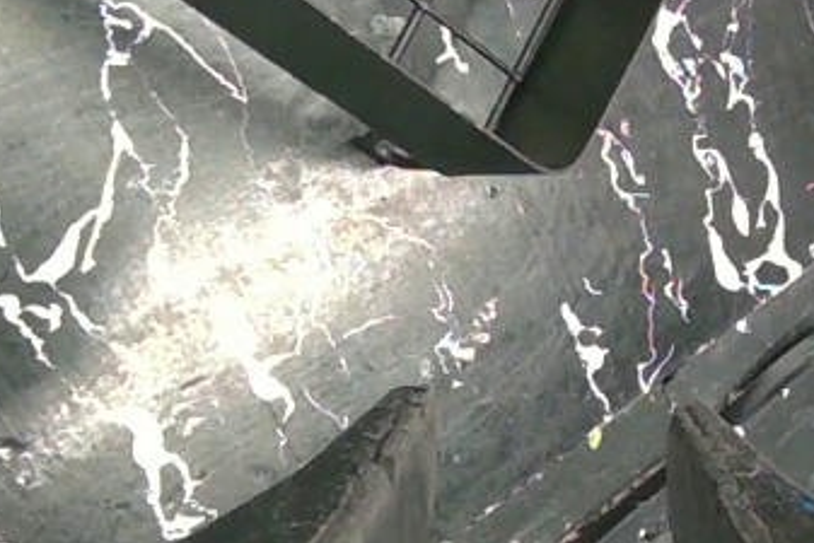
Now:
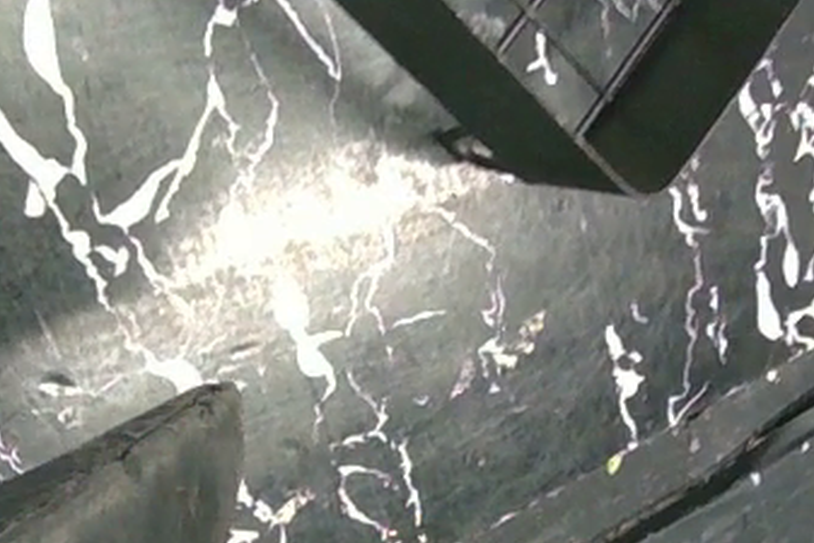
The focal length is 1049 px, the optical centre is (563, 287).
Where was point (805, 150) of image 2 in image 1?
[736, 98]
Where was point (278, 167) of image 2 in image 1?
[199, 199]
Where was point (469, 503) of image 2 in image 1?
[451, 499]
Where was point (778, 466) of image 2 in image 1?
[761, 416]
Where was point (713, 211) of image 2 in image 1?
[651, 173]
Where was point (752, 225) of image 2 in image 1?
[694, 181]
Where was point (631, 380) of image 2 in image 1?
[596, 353]
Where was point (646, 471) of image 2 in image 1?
[628, 441]
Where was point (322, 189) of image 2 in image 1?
[247, 214]
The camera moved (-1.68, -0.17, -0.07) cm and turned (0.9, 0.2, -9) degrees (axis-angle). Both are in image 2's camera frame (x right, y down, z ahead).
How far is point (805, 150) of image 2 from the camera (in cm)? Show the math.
Match in image 1: (736, 98)
Lens distortion: small
With the camera's turn undone = (736, 98) rotated by (-0.9, -0.2, 9) degrees = (758, 144)
Disparity in x = 758 − 805 = -47 px
Pixels from centre = 758 − 563 = 195 px
Depth = (focal length × move right − pixels from centre × move ahead) / disparity = (1049 × (-1.68) − 195 × (-0.07)) / (-47) = (-1762.32 − (-13.65)) / (-47) = -1748.67 / (-47) = 37.2 cm
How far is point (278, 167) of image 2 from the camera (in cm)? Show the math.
Match in image 1: (199, 199)
Lens distortion: small
With the camera's turn undone = (199, 199) rotated by (-0.9, -0.2, 9) degrees = (212, 159)
Disparity in x = 212 − 278 = -66 px
Pixels from centre = 212 − 563 = -351 px
Depth = (focal length × move right − pixels from centre × move ahead) / disparity = (1049 × (-1.68) − (-351) × (-0.07)) / (-66) = (-1762.32 − 24.57) / (-66) = -1786.89 / (-66) = 27.1 cm
